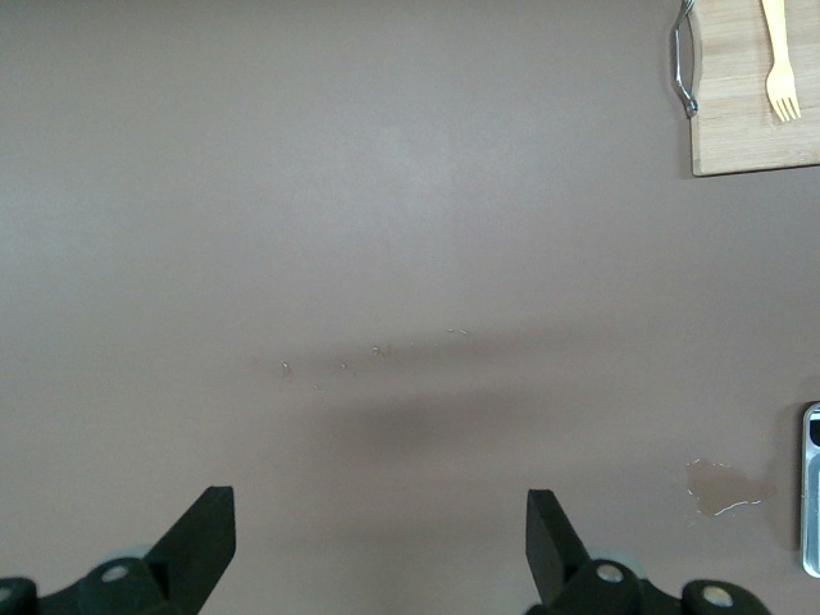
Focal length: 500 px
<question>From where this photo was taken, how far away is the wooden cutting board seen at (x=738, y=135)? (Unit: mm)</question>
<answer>Somewhere near 504 mm.</answer>
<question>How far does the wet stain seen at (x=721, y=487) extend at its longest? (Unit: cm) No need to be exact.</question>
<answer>I'd say 8 cm.</answer>
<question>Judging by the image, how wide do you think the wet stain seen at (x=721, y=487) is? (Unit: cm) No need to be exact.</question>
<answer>Close to 5 cm.</answer>
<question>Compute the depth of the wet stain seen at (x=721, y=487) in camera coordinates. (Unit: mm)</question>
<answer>Estimated at 561 mm.</answer>
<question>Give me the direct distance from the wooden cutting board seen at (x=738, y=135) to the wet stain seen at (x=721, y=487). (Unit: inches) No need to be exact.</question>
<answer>Around 15 in.</answer>
